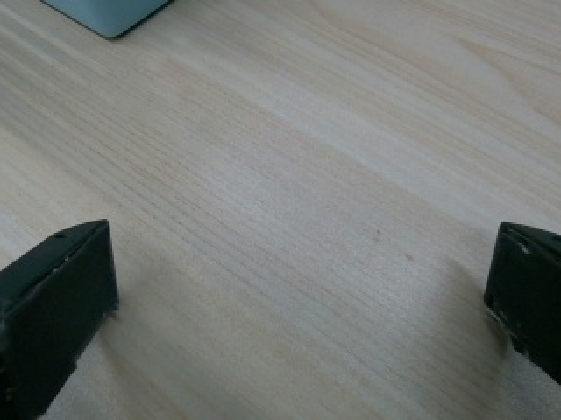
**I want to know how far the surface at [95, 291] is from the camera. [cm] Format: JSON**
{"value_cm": 7.4}

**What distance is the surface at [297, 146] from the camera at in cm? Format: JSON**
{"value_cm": 12.0}

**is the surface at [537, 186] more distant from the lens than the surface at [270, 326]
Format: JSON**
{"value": true}

